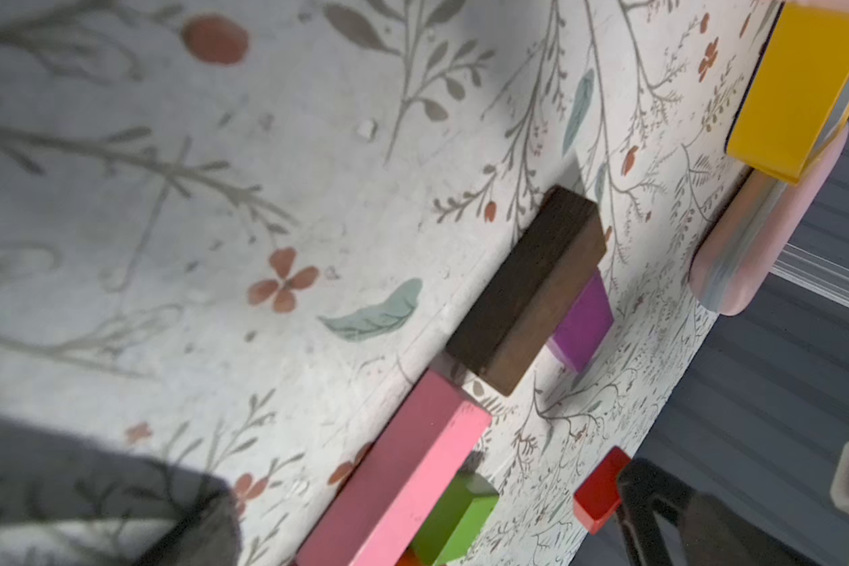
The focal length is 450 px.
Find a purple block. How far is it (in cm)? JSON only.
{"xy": [582, 329], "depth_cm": 18.0}
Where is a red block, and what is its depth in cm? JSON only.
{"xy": [596, 500], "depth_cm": 18.5}
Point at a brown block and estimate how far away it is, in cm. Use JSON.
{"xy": [520, 309], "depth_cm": 13.1}
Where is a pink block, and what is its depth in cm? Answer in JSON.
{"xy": [349, 554], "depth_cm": 11.9}
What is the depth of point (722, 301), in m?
0.348
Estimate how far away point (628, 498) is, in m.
0.178
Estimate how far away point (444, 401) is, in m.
0.126
